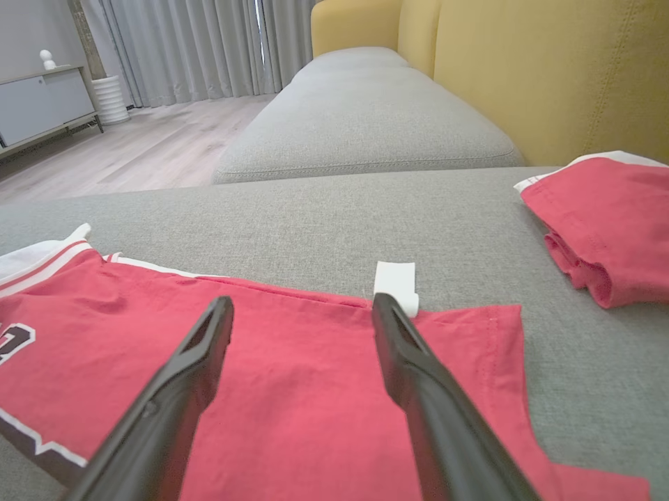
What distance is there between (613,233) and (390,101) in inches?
26.15

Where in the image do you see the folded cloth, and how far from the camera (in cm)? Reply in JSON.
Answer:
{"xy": [638, 223], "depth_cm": 22.0}

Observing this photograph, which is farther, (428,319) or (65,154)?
(65,154)

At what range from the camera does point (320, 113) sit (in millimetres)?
740

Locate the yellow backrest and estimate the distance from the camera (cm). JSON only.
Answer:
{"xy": [582, 76], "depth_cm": 51.1}

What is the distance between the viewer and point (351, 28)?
7.927ft

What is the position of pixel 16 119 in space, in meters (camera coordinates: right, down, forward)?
(-1.889, -0.795, 1.861)

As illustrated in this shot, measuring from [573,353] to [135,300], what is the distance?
9.71 inches

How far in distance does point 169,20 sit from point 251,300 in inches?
156.58

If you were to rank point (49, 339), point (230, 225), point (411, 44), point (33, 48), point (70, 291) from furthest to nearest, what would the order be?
point (33, 48) → point (411, 44) → point (230, 225) → point (70, 291) → point (49, 339)

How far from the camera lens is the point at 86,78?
246.1 centimetres

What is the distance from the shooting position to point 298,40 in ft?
10.656

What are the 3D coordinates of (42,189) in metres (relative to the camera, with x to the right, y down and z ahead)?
(-1.484, -0.319, 1.603)

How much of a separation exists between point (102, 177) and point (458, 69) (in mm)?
1684

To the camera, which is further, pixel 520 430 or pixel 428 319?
pixel 428 319

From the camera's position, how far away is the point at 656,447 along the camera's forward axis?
0.470 feet

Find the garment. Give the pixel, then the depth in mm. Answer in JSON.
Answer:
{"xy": [283, 390], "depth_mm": 152}

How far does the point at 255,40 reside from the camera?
10.660 ft

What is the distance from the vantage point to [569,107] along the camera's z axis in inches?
21.16

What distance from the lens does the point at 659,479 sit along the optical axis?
133 millimetres
